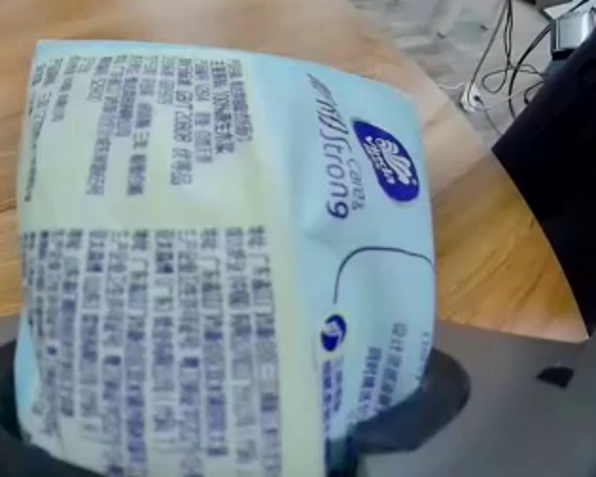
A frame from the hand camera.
Out of the surface at 8,186 and the surface at 70,16, closest to the camera is the surface at 8,186.
Along the camera's viewing axis, the surface at 460,42 is 159.5 cm out.
From where the picture was taken, the surface at 14,17 is about 19.3 cm away.
The segment joining the surface at 14,17 and the surface at 70,16 has a length of 11.5 cm.
distance from the surface at 453,78 to the surface at 460,42 is roughly 48.8 cm
Relative to the camera, the surface at 464,156 sits at a depth of 29.0 cm.
Looking through the camera, the surface at 78,36 is about 21.3 cm away.
Going straight from the surface at 464,156 to the surface at 8,186 covers 44.1 cm.
